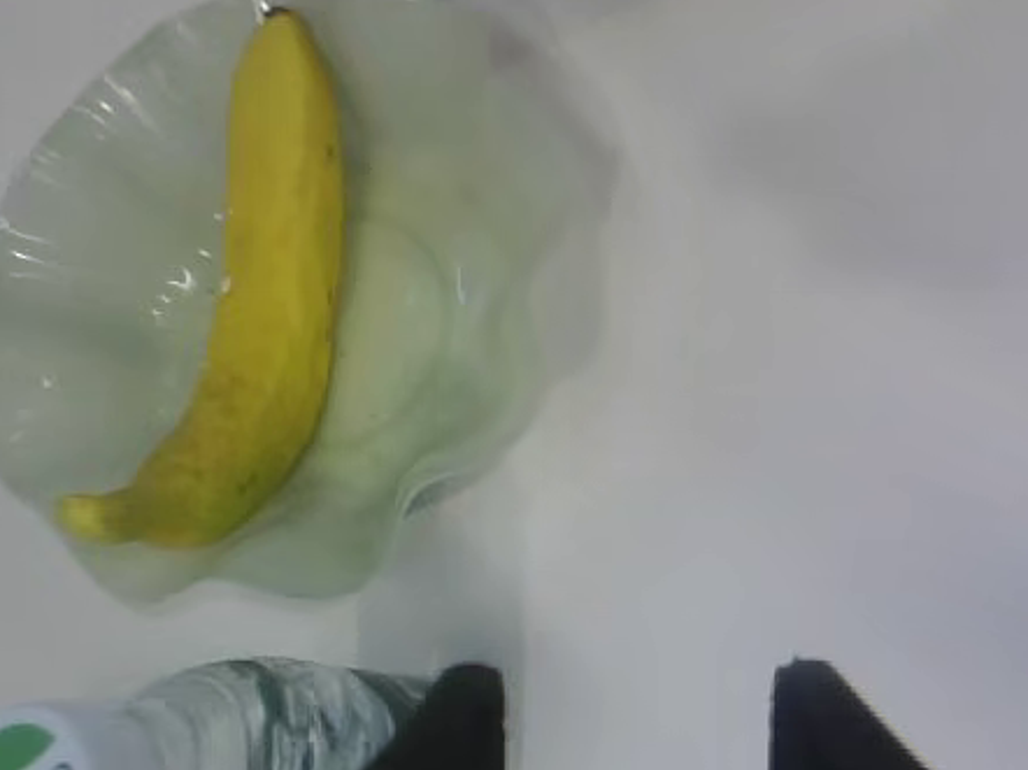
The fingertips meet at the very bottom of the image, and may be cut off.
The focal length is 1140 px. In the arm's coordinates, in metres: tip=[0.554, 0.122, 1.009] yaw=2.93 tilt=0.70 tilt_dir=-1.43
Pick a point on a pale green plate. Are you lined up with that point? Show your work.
Pale green plate: at (468, 184)
Where the gripper would land if it went straight down: (843, 763)
Offset right in the image ~ -0.120 m
Offset up in the image ~ 0.197 m
Image right, in the arm's axes = (cos(yaw), sin(yaw)) = (cos(2.93), sin(2.93)) = (-0.978, 0.210)
Image up, in the arm's axes = (-sin(yaw), cos(yaw)) = (-0.210, -0.978)
Move = offset right * image right + offset up * image up = -0.120 * (-0.978, 0.210) + 0.197 * (-0.210, -0.978) = (0.076, -0.218) m
Goal = tip + move = (0.554, 0.122) + (0.076, -0.218) = (0.630, -0.096) m
Length of the move = sqrt(0.076**2 + (-0.218)**2) = 0.231 m
Lined up (within 0.02 m)? 0.231 >= 0.02, so no
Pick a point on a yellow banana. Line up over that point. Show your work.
Yellow banana: at (247, 424)
Where the gripper would land if it went straight down: (843, 763)
Offset right in the image ~ -0.181 m
Offset up in the image ~ 0.104 m
Image right, in the arm's axes = (cos(yaw), sin(yaw)) = (cos(2.93), sin(2.93)) = (-0.978, 0.210)
Image up, in the arm's axes = (-sin(yaw), cos(yaw)) = (-0.210, -0.978)
Move = offset right * image right + offset up * image up = -0.181 * (-0.978, 0.210) + 0.104 * (-0.210, -0.978) = (0.155, -0.140) m
Goal = tip + move = (0.554, 0.122) + (0.155, -0.140) = (0.709, -0.018) m
Length of the move = sqrt(0.155**2 + (-0.140)**2) = 0.209 m
Lined up before the move (within 0.02 m)? 0.209 >= 0.02, so no
